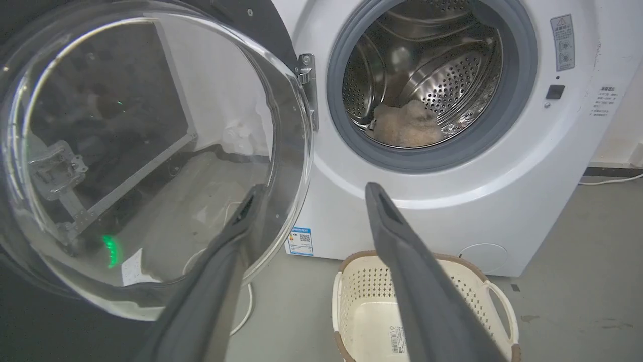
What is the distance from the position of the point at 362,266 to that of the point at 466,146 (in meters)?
0.335

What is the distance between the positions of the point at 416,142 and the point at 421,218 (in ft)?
0.640

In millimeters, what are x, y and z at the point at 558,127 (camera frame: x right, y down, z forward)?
(414, -83, 406)

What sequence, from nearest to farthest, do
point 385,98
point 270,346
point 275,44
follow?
point 275,44 < point 270,346 < point 385,98

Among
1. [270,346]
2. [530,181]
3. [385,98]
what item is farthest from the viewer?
[385,98]

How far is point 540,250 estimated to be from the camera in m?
0.690

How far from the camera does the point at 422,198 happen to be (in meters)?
0.537

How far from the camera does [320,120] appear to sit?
1.604ft

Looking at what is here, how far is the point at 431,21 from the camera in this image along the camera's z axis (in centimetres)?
61.7

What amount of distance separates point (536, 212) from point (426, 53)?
1.657 feet

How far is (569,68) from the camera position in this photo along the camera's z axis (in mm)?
360

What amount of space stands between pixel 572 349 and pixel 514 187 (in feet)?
1.260

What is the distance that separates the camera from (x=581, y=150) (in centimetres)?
40.4

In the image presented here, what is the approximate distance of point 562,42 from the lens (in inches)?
13.58

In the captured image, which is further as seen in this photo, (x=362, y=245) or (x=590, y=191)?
(x=590, y=191)

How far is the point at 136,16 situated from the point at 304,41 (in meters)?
0.285

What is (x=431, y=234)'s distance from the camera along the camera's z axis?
569mm

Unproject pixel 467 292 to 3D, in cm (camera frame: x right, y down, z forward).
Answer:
(31.5, 25.1, 51.2)

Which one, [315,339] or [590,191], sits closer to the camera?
[315,339]

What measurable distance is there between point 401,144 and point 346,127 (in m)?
0.238

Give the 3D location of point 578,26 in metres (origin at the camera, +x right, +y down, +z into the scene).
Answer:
(0.378, -0.218, 0.328)

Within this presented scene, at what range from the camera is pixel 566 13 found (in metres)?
0.325

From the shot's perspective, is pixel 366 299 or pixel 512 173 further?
pixel 366 299
